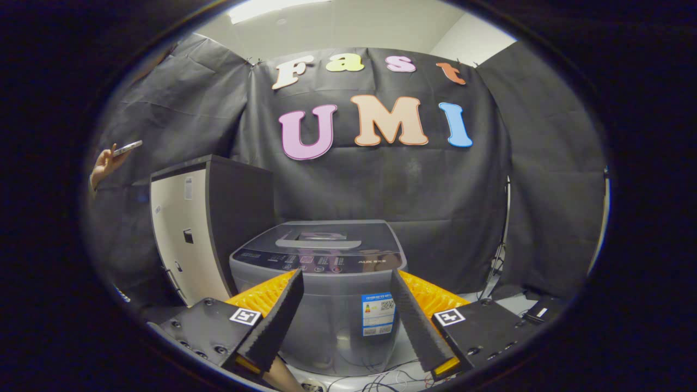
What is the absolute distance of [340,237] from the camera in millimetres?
441

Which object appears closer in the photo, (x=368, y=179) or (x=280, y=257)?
(x=280, y=257)

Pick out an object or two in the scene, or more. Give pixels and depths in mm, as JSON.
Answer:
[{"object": "cabinet", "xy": [201, 228], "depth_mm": 279}, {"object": "washing machine", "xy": [322, 293], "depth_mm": 282}]

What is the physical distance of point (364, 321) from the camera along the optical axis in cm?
30.5

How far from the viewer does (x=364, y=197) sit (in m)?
0.750

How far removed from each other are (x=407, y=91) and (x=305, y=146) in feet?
1.947

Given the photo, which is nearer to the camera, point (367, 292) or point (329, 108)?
point (367, 292)

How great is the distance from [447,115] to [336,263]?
2.887 feet

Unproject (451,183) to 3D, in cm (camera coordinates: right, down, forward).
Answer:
(44.8, -10.1, 71.8)

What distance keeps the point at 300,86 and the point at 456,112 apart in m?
0.826

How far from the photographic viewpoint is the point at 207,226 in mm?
277

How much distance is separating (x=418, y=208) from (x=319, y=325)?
62.9 cm

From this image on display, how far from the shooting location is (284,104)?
2.452 feet

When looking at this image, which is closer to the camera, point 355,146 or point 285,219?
point 355,146

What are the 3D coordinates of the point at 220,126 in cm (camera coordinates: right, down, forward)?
(-64.2, -43.1, 61.0)

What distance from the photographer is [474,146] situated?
0.693 meters

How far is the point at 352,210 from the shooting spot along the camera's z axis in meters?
0.760

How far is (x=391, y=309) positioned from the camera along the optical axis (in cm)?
30.7
